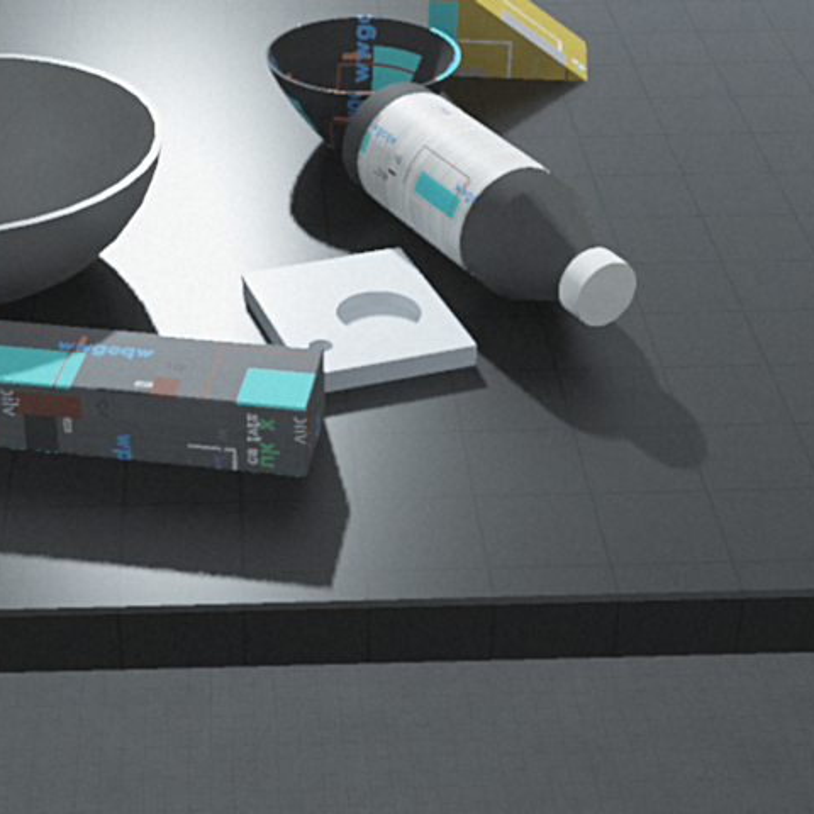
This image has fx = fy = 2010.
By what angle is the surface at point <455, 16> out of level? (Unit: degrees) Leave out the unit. 90
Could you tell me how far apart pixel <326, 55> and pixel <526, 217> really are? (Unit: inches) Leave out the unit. 9.0
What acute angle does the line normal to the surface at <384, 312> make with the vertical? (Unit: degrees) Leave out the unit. 1
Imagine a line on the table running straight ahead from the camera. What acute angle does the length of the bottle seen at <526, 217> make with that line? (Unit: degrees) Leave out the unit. 33
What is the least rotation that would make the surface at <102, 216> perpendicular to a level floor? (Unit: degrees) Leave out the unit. 13
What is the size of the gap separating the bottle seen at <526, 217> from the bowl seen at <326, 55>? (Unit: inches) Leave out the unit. 0.3
